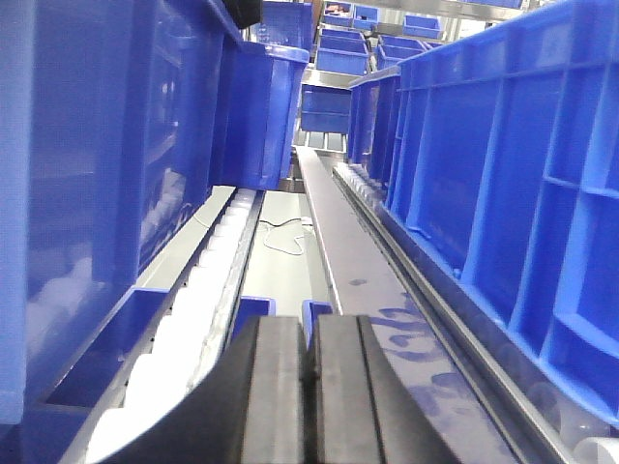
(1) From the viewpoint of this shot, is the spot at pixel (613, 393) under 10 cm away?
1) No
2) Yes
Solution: 1)
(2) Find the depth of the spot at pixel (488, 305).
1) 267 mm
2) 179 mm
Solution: 1)
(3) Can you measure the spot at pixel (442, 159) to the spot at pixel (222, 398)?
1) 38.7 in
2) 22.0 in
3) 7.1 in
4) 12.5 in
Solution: 4)
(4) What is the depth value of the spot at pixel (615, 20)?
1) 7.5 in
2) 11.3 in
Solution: 1)
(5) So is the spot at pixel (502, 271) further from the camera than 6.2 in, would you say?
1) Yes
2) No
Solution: 1)
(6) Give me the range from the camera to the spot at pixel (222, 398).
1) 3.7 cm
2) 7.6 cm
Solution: 2)
